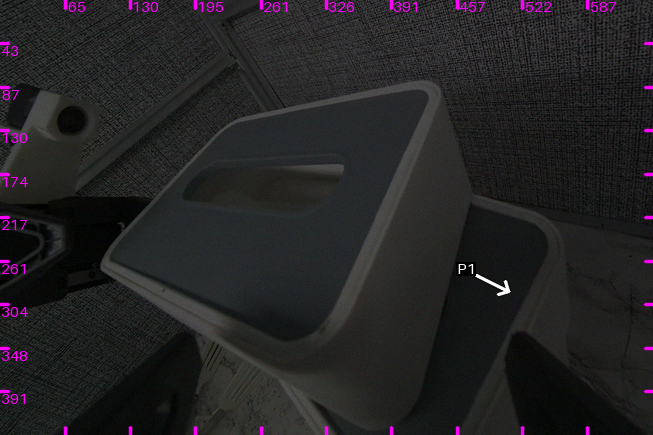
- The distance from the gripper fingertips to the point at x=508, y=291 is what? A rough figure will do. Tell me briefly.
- About 0.07 metres.
